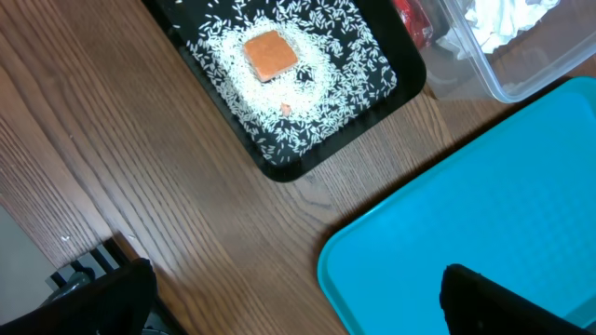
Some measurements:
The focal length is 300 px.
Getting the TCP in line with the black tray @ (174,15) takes 11.7cm to the left and 7.8cm up.
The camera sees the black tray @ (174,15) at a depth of 28.1cm.
